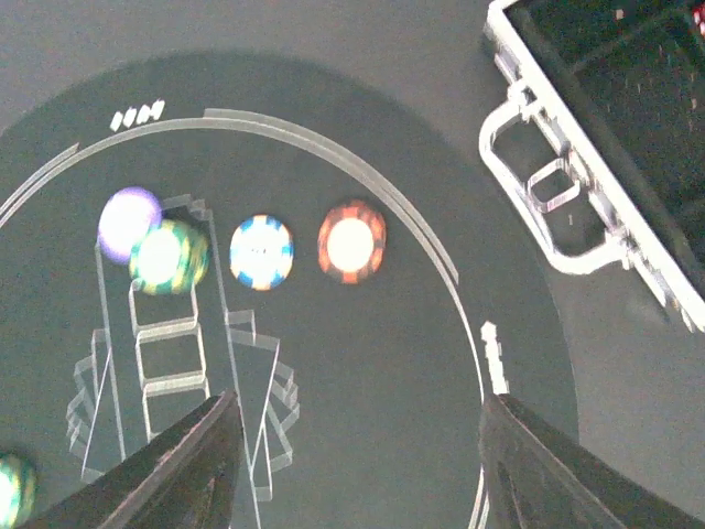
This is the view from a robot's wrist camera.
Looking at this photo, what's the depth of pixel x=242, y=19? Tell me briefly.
Somewhere near 11.6 inches.
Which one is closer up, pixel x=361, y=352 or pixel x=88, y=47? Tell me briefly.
Pixel x=361, y=352, it seems.
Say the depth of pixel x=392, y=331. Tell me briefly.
10.3 inches.
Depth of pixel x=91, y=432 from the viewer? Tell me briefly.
Somewhere near 11.3 inches.
